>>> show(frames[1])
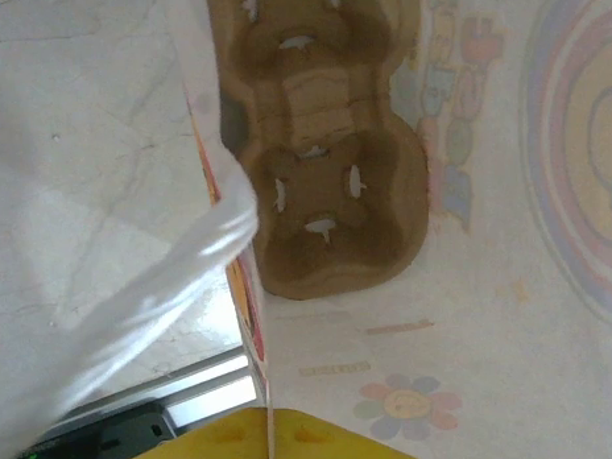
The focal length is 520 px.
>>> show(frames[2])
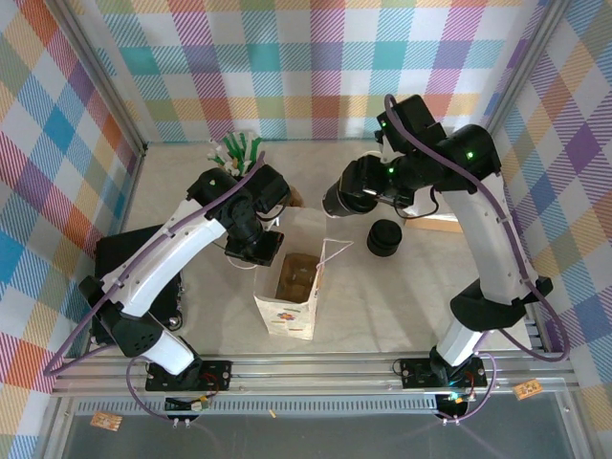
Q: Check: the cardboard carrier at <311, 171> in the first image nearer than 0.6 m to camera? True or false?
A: true
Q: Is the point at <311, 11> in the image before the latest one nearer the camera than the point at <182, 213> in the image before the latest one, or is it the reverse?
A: the point at <311, 11> in the image before the latest one
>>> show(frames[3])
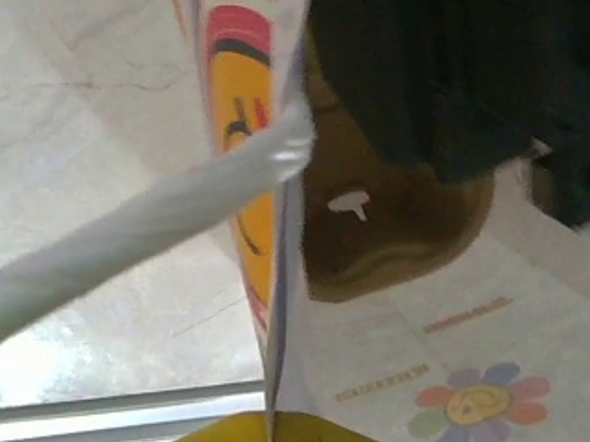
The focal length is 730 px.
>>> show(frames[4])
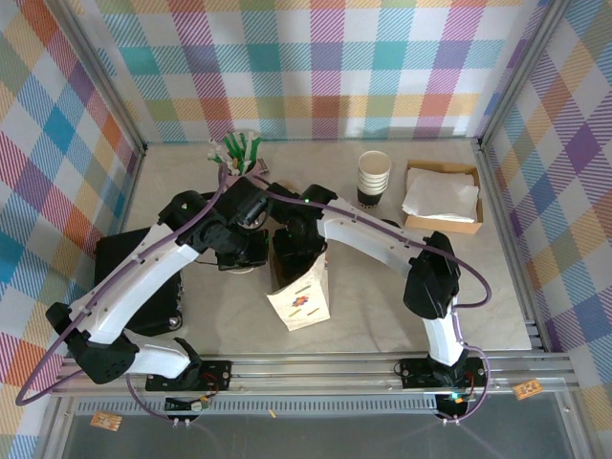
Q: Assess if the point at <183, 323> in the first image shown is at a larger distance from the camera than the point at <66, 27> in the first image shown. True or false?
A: true
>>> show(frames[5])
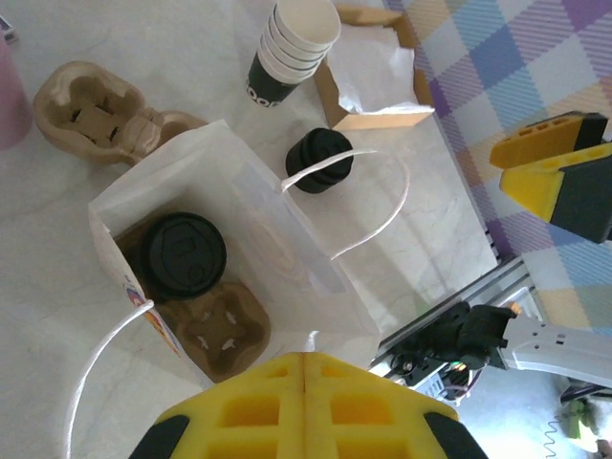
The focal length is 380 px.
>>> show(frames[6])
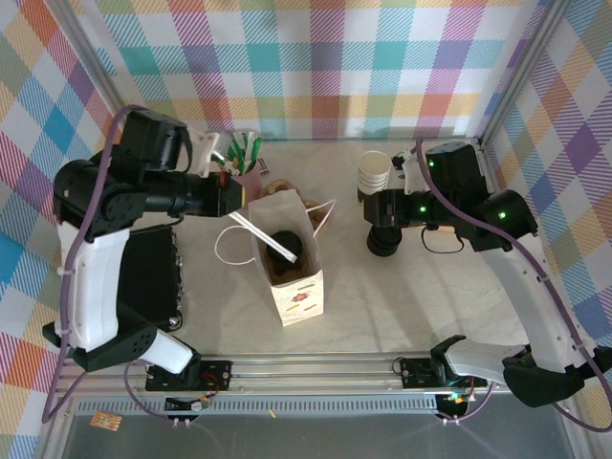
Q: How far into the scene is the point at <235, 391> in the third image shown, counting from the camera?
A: 0.368 m
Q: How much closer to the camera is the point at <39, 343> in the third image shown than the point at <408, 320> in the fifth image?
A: 0.312 m
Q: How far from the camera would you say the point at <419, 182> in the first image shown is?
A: 0.256 m
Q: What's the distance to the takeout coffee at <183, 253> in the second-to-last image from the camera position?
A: 0.367 m
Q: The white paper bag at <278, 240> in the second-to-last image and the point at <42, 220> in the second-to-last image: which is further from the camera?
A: the point at <42, 220> in the second-to-last image
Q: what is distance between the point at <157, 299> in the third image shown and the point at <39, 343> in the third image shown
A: 0.057 m
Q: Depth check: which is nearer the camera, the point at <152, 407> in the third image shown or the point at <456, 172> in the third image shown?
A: the point at <456, 172> in the third image shown
